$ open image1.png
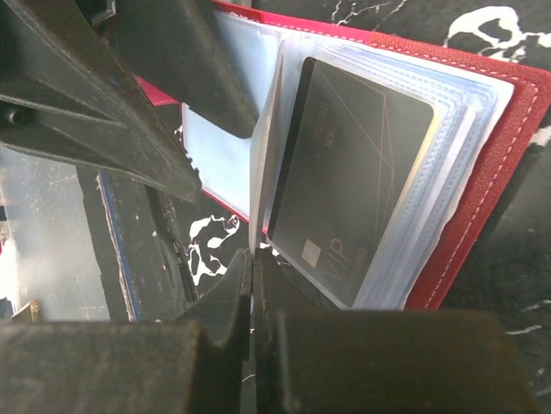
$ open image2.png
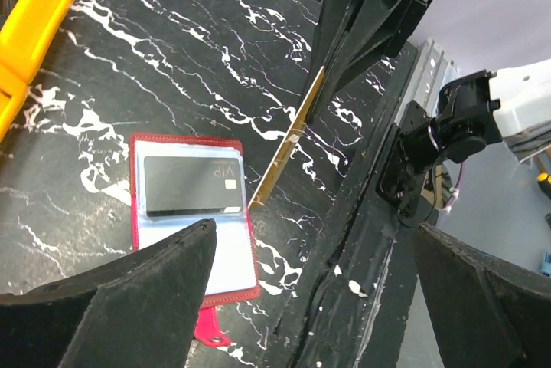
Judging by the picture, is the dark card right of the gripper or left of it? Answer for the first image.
Right.

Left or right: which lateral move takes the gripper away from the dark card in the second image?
Right.

